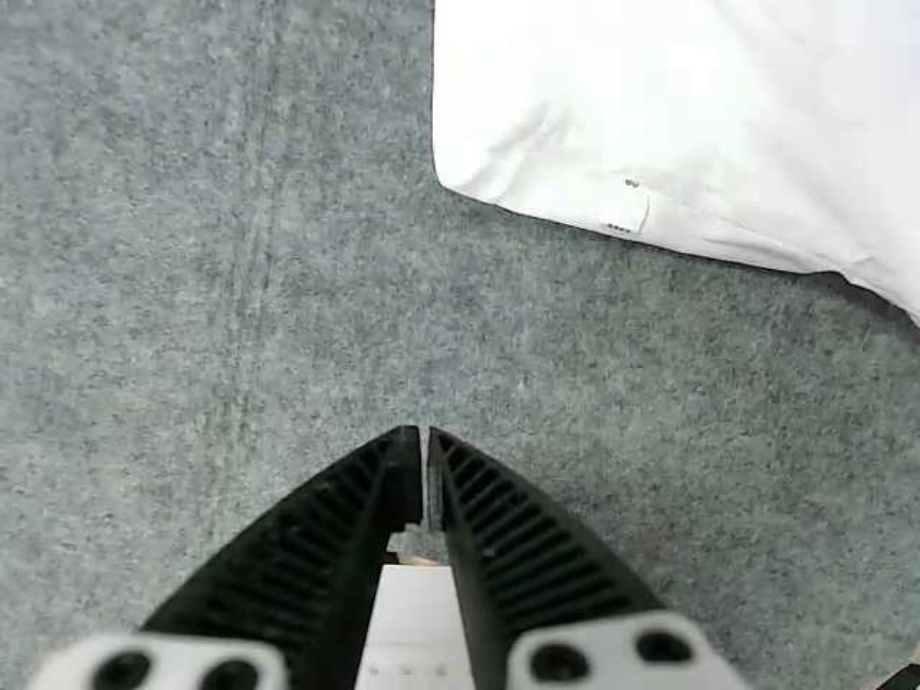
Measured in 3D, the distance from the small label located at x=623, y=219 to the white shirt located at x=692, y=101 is 1.6 inches.
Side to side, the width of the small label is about 0.6 inches.
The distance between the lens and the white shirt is 8.1 inches.
